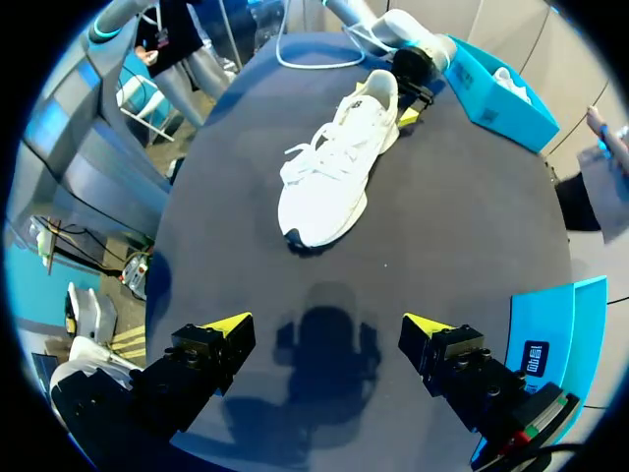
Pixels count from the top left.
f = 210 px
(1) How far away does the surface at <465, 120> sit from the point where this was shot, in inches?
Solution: Roughly 14.1 inches.
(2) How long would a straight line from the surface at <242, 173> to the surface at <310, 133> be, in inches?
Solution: It's about 5.5 inches.
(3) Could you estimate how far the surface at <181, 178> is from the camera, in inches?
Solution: Estimated at 12.6 inches.
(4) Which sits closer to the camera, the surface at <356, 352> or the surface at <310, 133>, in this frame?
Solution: The surface at <356, 352> is closer to the camera.
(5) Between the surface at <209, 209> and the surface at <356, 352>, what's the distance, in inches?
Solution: It's about 12.1 inches.
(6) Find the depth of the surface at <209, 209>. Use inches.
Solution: The surface at <209, 209> sits about 11.7 inches away.
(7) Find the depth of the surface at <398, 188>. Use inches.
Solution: Close to 11.9 inches.
